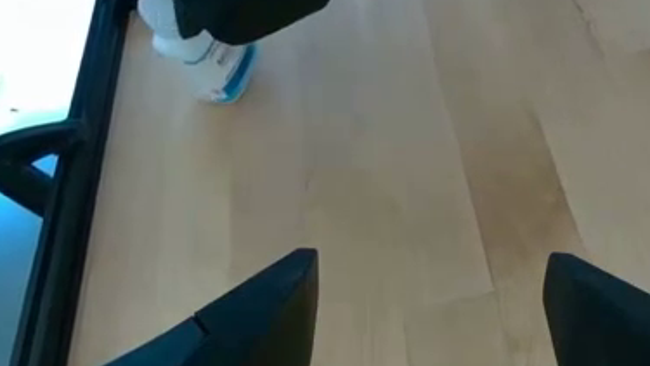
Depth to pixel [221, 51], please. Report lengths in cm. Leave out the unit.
36.1
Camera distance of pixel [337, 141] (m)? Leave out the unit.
0.349
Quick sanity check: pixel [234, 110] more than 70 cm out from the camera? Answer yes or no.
No
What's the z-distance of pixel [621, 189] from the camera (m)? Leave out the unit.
0.271
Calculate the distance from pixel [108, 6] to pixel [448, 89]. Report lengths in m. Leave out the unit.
0.308
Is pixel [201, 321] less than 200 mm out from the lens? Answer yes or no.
Yes
